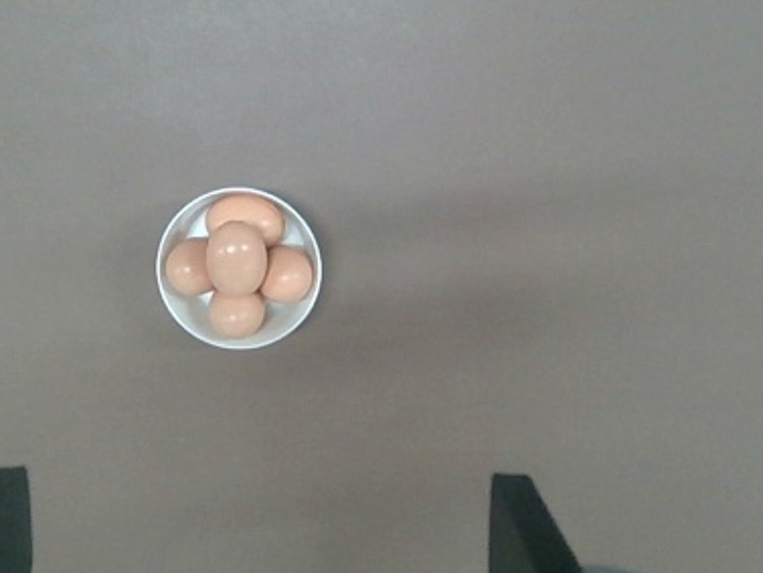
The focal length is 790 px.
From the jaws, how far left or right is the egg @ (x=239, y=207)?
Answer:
left: 4.2 cm
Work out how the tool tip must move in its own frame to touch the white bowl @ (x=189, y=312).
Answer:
left: 8.1 cm, down: 6.8 cm, forward: 41.3 cm
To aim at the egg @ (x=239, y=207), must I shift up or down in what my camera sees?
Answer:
up
